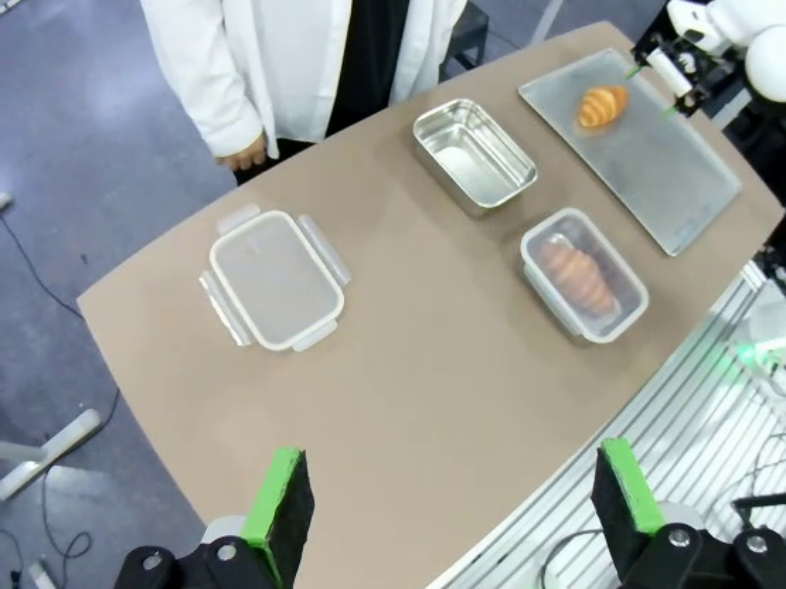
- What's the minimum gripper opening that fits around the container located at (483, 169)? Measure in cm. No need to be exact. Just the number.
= 18
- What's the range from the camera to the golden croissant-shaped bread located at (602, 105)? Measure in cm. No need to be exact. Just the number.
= 86
